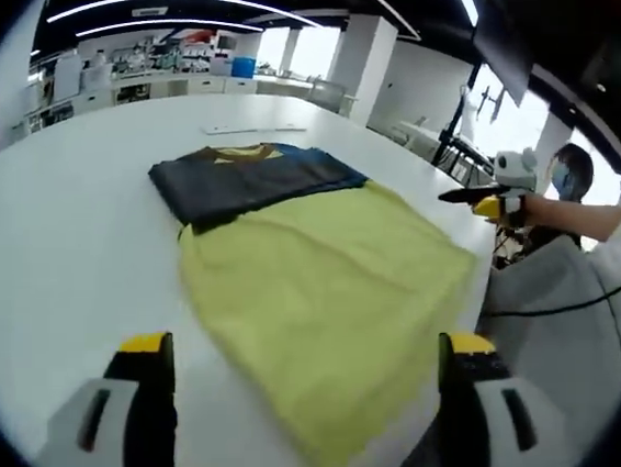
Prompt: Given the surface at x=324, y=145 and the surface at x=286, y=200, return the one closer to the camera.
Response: surface at x=286, y=200

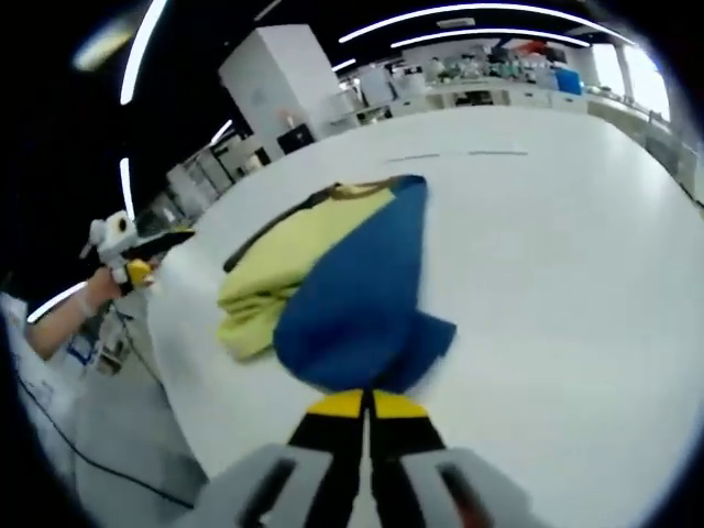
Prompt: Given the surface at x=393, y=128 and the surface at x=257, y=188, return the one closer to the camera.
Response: surface at x=393, y=128

